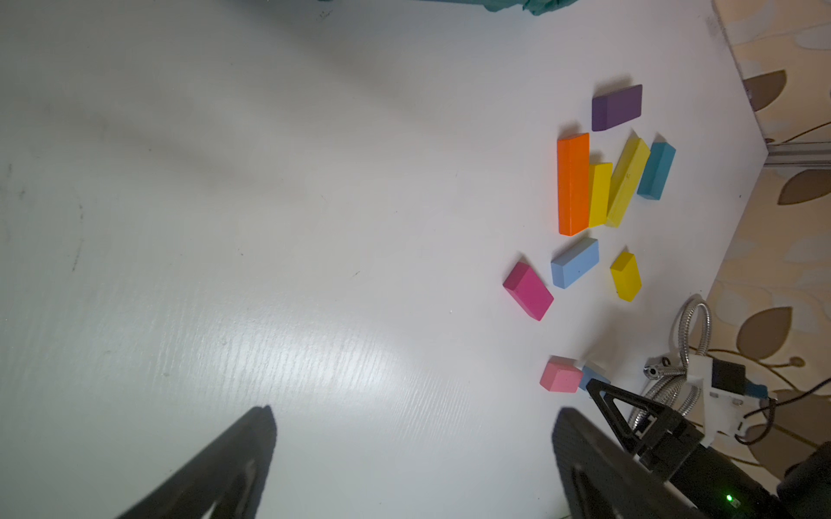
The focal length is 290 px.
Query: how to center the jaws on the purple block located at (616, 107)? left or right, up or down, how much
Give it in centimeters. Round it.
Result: right: 20, then up: 8
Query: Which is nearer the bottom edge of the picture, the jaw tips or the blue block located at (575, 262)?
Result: the jaw tips
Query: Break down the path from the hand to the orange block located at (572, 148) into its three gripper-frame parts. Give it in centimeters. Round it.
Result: right: 15, then up: 5, then forward: 22
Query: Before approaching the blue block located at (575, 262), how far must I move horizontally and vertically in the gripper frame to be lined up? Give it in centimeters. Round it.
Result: right: 17, then down: 6
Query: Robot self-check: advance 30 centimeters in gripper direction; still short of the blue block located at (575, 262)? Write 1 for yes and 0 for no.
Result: 0
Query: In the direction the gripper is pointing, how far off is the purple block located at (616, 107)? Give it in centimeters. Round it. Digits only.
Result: 25
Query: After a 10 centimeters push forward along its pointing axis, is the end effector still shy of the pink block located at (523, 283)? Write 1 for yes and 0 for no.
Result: 1
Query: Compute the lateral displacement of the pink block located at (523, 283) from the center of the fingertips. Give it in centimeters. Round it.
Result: right: 10
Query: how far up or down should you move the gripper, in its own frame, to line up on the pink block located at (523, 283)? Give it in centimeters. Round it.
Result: down: 6
